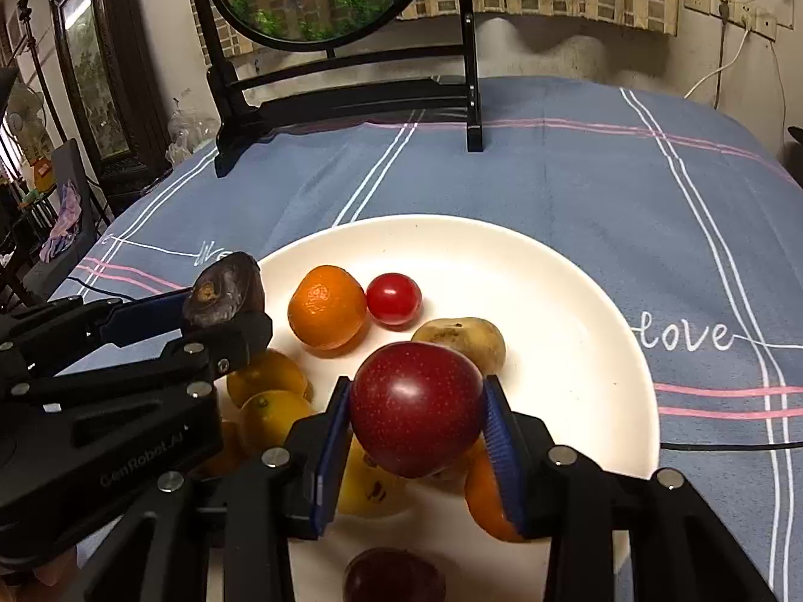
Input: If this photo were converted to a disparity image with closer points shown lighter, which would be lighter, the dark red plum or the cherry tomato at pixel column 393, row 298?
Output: The dark red plum
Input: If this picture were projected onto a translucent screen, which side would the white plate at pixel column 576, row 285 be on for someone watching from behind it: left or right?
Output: Left
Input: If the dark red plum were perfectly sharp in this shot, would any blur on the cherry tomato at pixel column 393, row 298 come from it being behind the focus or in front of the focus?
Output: Behind the focus
